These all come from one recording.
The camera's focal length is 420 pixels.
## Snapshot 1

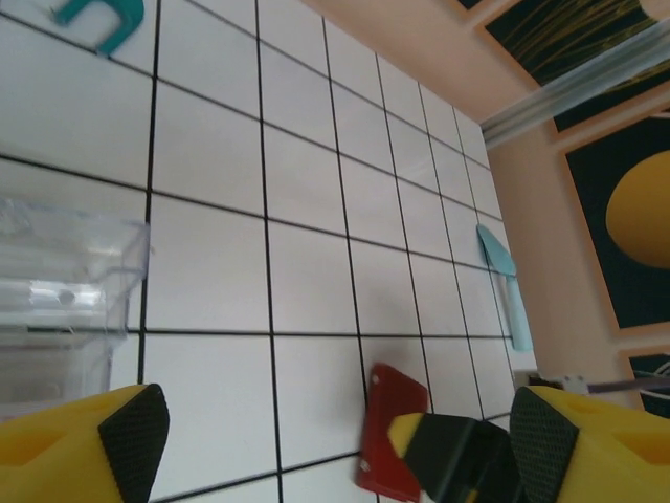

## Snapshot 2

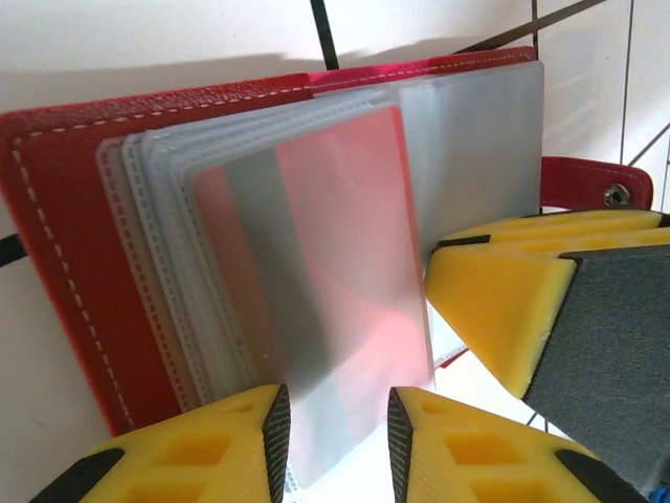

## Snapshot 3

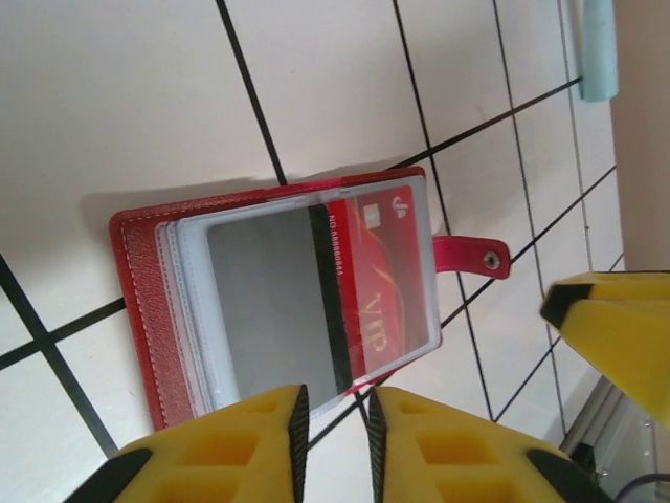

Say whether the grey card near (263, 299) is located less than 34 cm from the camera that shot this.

yes

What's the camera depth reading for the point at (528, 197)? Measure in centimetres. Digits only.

31.2

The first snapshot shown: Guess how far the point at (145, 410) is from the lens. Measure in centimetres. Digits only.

8.4

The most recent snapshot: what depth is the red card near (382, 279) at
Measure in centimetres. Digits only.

20.0

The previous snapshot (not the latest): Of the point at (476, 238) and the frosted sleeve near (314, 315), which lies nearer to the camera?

frosted sleeve near (314, 315)

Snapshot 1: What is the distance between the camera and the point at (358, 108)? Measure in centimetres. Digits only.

51.1

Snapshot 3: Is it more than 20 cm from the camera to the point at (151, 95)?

no

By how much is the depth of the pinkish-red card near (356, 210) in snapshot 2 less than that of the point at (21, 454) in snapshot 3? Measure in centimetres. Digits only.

2.7

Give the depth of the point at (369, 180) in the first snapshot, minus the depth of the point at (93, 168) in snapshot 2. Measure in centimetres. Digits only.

41.7

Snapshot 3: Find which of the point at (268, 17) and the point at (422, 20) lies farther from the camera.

point at (422, 20)

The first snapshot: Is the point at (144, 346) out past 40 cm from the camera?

no

